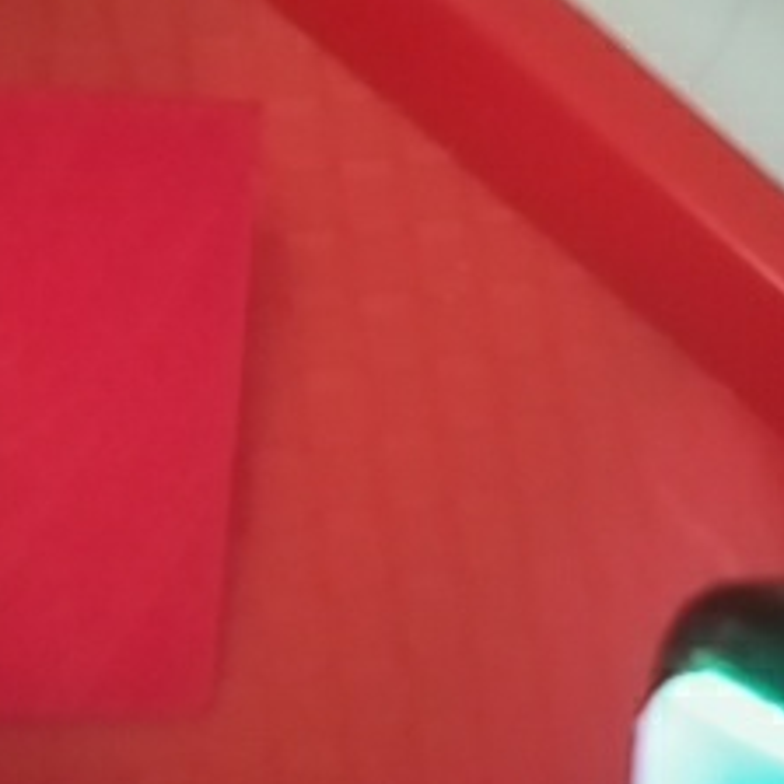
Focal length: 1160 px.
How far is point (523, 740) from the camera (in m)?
0.132
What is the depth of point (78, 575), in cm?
12.2
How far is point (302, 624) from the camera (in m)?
0.129
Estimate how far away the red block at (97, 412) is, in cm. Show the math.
Actual size ≈ 6.6 cm
Edge pixels: (93, 717), (103, 94)
Apparent size = √((103 − 93)² + (717 − 94)²) = 623 px
Depth = focal length × actual size / apparent size = 1160 × 6.6 / 623 = 12.3 cm
